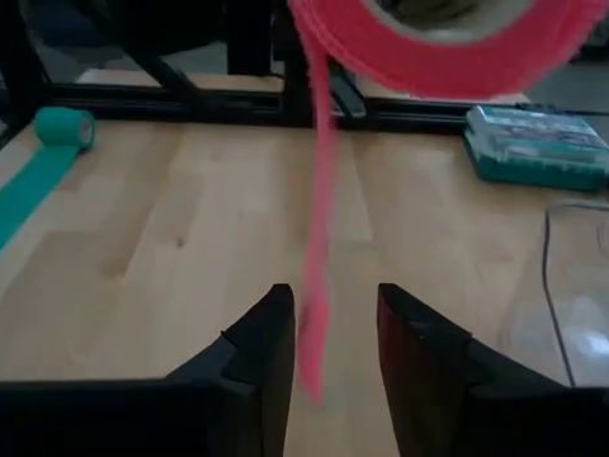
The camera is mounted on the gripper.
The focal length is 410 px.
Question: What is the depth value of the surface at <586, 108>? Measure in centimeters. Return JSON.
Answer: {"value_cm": 277.6}

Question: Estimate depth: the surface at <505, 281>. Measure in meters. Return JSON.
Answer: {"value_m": 0.361}

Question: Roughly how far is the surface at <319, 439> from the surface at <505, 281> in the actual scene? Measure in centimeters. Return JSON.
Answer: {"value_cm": 21.9}

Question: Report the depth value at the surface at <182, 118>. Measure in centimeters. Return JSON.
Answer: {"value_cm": 53.9}

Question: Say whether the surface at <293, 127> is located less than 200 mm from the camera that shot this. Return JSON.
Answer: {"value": false}

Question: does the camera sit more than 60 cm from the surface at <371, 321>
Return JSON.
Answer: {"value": false}

